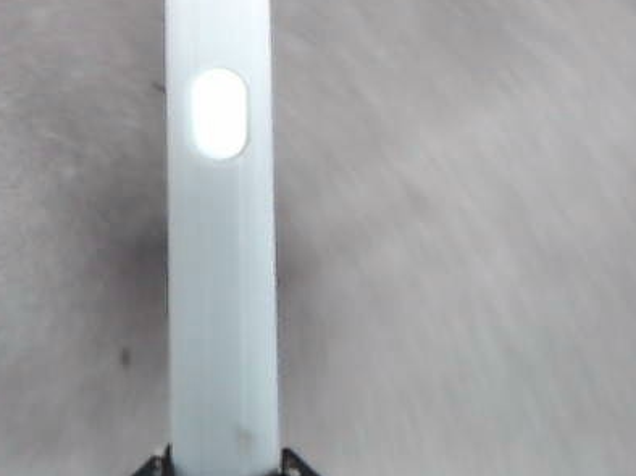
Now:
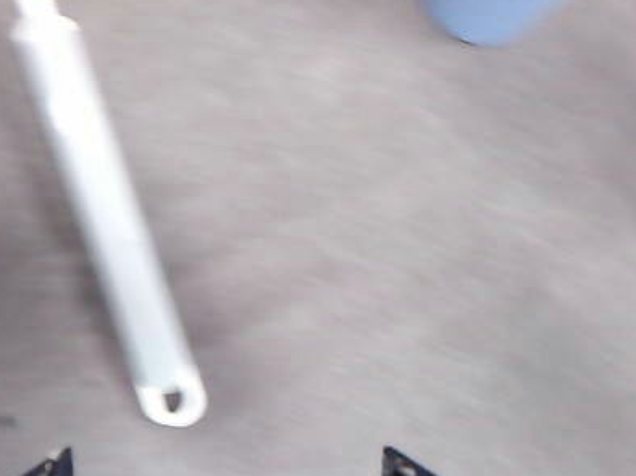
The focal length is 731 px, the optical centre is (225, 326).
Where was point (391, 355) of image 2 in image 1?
[495, 288]
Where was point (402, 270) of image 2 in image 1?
[508, 203]
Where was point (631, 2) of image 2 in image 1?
out of view
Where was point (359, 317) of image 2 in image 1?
[461, 252]
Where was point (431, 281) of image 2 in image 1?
[539, 213]
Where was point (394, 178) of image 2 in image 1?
[500, 112]
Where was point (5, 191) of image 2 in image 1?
[127, 156]
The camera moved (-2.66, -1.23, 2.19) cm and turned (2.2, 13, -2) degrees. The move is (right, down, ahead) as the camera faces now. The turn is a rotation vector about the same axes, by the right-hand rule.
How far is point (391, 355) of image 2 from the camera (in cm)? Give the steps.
Match in image 1: (495, 288)
Lens distortion: small
Corrected for the turn = (495, 288) rotated by (-2.2, -13, 2) degrees = (319, 324)
Parallax in x = 319 - 391 = -72 px
Pixels from centre = 319 - 225 = 94 px
Depth = (focal length * move right - pixels from centre * move ahead) / parallax = (731 * (-2.66) - 94 * 2.19) / (-72) = (-1944.46 - 205.86) / (-72) = -2150.32 / (-72) = 29.9 cm
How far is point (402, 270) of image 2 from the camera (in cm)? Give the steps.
Match in image 1: (508, 203)
Lens distortion: small
Corrected for the turn = (508, 203) rotated by (-2.2, -13, 2) degrees = (332, 245)
Parallax in x = 332 - 402 = -70 px
Pixels from centre = 332 - 225 = 107 px
Depth = (focal length * move right - pixels from centre * move ahead) / parallax = (731 * (-2.66) - 107 * 2.19) / (-70) = (-1944.46 - 234.33) / (-70) = -2178.79 / (-70) = 31.1 cm
